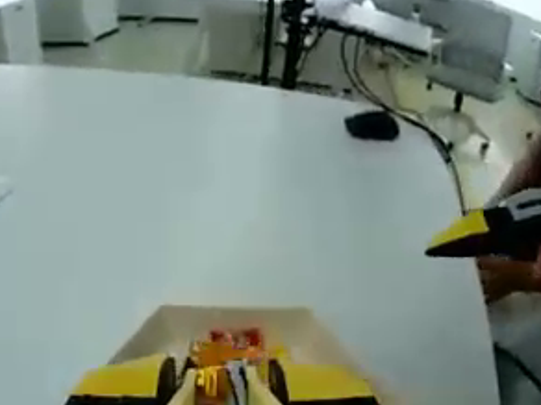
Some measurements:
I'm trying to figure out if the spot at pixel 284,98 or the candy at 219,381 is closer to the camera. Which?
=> The candy at 219,381.
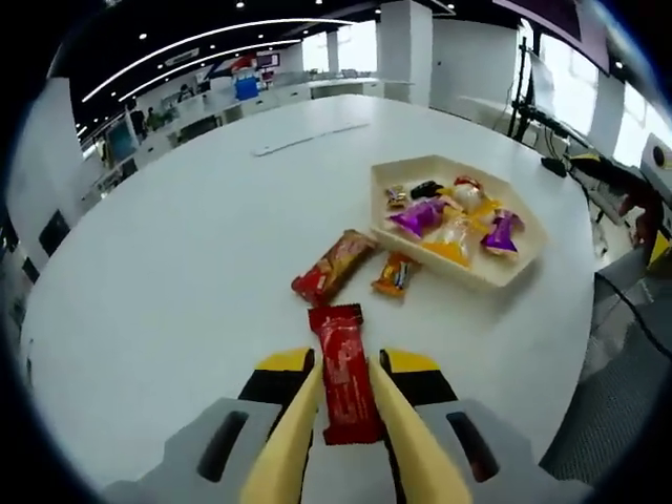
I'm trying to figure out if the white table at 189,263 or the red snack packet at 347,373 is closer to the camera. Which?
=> The red snack packet.
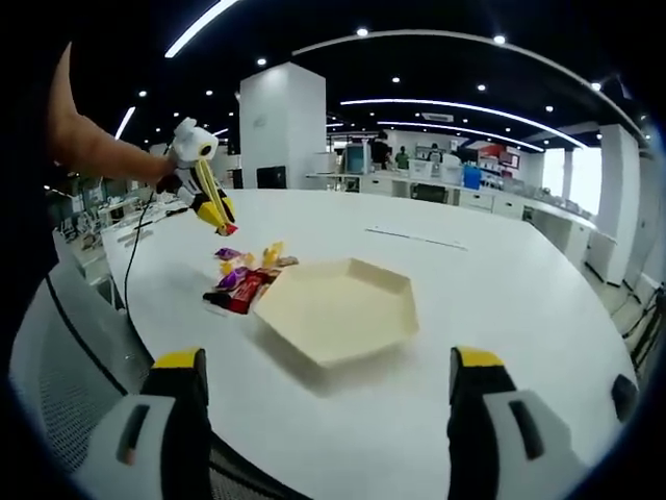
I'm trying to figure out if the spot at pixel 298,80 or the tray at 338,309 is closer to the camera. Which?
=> The tray at 338,309.
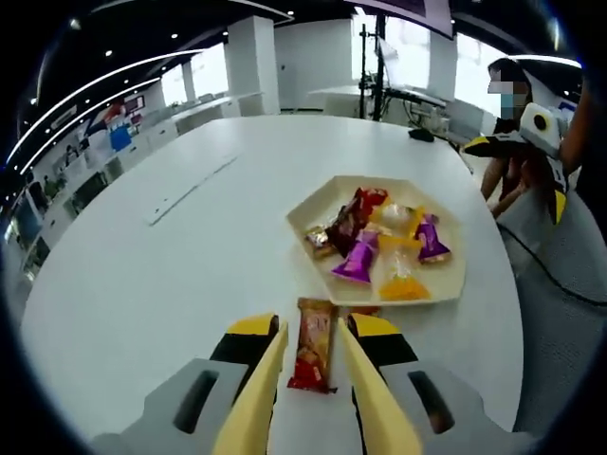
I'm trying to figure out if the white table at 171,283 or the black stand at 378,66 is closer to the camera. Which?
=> The white table.
